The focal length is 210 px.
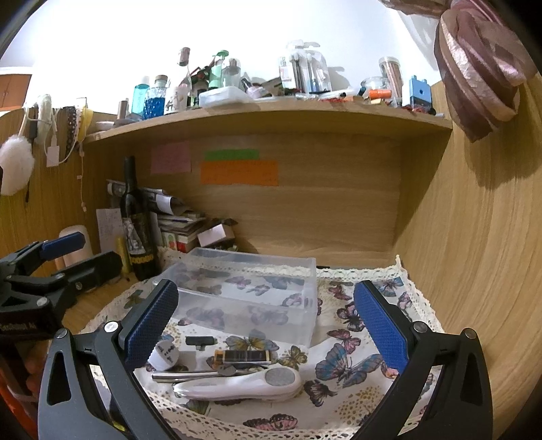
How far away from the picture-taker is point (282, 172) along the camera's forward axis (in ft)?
1.629

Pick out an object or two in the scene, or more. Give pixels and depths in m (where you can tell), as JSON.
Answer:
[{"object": "butterfly cloth", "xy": [356, 366], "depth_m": 0.219}, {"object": "clear plastic box", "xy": [251, 294]}]

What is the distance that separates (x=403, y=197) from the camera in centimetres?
42.6

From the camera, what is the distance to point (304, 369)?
0.228 meters

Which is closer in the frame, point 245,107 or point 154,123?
point 245,107

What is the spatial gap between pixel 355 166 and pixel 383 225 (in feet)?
0.552

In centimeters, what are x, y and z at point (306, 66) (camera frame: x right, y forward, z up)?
(9.4, 37.5, 36.6)

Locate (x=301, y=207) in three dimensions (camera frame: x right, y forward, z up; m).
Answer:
(0.089, 0.513, 0.042)

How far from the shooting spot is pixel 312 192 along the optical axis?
49.8cm

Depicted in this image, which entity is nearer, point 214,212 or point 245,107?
point 245,107

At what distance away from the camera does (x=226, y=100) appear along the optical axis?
0.253 m

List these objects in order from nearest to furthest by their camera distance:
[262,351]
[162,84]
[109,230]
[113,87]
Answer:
1. [262,351]
2. [162,84]
3. [109,230]
4. [113,87]

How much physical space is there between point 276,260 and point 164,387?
30.9 centimetres

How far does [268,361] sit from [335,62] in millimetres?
660

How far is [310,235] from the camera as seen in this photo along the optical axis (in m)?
0.527

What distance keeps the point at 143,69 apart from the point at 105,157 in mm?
384

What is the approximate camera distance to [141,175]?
22.36 inches

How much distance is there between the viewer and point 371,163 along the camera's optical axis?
0.447 metres
